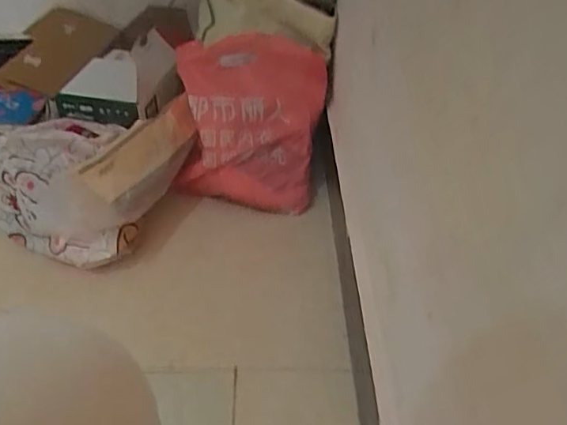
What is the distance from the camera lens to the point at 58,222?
2.570 feet

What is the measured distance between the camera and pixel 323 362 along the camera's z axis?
2.562ft

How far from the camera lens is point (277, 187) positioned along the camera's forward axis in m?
1.03

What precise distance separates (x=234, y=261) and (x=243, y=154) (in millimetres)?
182

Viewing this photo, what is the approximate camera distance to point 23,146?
2.553 ft

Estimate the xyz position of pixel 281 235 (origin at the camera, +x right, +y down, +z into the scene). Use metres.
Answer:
(-0.003, 0.039, 0.984)

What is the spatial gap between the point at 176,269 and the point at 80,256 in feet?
0.51

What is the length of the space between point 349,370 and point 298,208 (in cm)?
38.6

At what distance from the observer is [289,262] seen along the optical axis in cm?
94.7

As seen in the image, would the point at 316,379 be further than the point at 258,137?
No

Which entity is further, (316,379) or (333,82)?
(333,82)

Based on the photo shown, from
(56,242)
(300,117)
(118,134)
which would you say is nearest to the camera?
(56,242)

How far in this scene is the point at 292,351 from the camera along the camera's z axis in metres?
0.80

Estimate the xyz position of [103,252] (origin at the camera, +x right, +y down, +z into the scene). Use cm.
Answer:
(-26.7, 5.9, 81.6)

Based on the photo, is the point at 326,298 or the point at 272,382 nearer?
the point at 272,382

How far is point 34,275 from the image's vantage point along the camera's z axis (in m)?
0.88

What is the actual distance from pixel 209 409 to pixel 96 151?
413 mm

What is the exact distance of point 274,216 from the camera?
1019 mm

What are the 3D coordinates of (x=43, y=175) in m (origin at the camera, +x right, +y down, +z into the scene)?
(-0.343, -0.053, 0.784)

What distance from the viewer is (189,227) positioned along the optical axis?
0.99 meters

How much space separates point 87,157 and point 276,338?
0.39 m

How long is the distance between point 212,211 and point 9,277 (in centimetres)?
35.9

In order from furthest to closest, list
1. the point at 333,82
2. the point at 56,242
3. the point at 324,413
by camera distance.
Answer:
the point at 333,82, the point at 56,242, the point at 324,413
